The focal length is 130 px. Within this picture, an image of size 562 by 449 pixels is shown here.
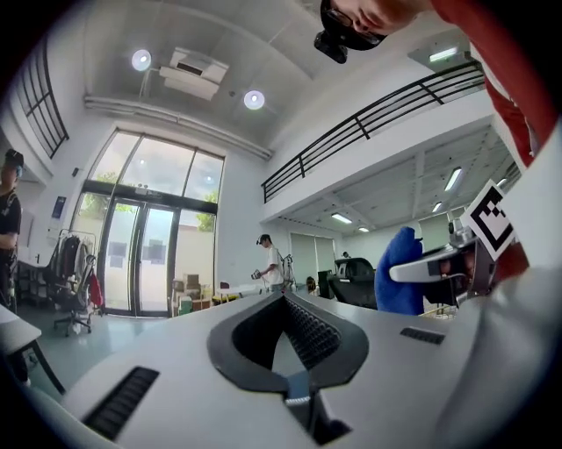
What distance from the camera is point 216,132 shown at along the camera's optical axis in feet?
10.285

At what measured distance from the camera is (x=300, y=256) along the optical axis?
4794 mm

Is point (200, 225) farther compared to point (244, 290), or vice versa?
point (200, 225)

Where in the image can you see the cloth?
(397, 295)

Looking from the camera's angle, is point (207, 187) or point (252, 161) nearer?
point (207, 187)

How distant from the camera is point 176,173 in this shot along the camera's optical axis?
2771 mm

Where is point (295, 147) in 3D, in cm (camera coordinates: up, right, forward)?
(213.8, 37.4, 333.5)

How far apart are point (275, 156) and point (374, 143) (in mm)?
3022

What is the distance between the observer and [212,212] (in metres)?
3.210

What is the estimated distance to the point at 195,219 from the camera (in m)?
2.932

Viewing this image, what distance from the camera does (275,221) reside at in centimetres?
423.3

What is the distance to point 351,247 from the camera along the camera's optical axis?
19.762 ft

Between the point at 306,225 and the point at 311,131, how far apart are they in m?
3.377

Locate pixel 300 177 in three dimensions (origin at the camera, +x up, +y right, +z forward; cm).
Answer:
(115.4, 45.5, 307.8)

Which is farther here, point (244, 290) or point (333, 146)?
point (333, 146)

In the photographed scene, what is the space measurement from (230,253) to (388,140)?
3.846 metres

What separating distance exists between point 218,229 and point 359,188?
137.87 inches

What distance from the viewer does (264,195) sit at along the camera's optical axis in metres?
4.076
